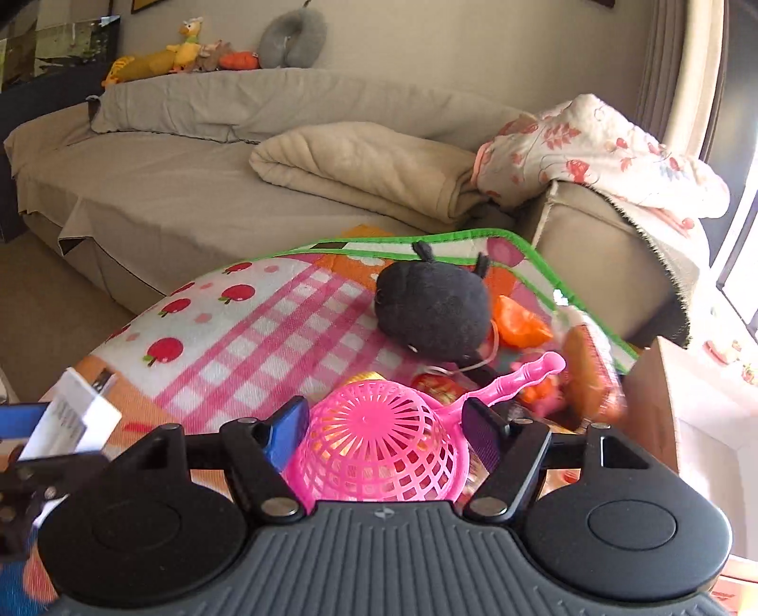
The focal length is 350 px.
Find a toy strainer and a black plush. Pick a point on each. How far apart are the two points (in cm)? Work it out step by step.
Toy strainer: at (377, 439), depth: about 12.5 cm
Black plush: at (432, 306), depth: about 23.5 cm
Difference in the image plane: about 6.3 cm
Depth difference = 23.5 - 12.5 = 11.0 cm
Distance = sqrt(difference in the image plane^2 + depth difference^2) = sqrt(6.3^2 + 11.0^2) = 12.7 cm
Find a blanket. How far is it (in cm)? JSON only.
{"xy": [414, 180], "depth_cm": 55.9}
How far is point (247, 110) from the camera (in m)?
1.034
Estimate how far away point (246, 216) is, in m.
0.584
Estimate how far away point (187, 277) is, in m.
0.611
